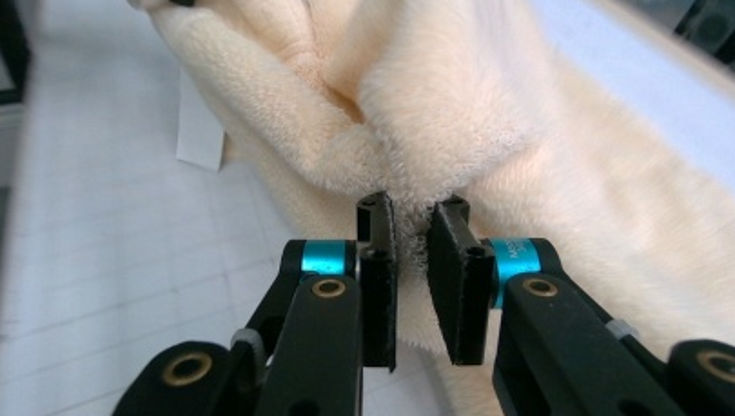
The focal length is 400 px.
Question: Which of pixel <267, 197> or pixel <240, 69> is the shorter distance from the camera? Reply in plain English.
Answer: Should be pixel <240, 69>.

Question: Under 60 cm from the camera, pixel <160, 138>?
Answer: Yep

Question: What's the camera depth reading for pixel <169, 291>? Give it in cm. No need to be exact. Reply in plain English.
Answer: Roughly 19 cm from the viewpoint.

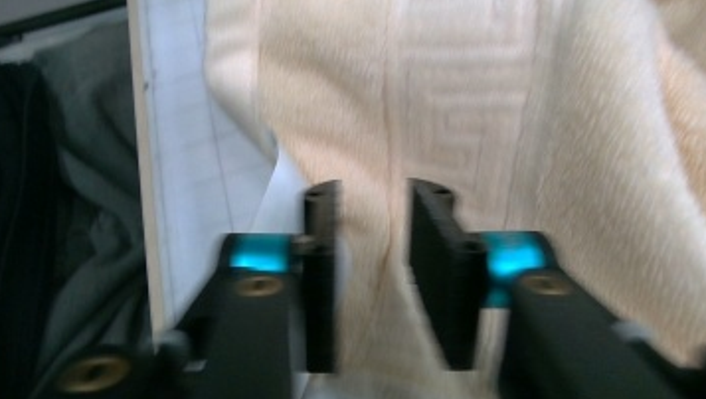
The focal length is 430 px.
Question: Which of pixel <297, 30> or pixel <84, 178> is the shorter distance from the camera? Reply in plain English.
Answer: Should be pixel <297, 30>.

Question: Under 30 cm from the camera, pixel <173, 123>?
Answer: Yep

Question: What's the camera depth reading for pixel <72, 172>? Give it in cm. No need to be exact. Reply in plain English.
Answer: Roughly 26 cm from the viewpoint.

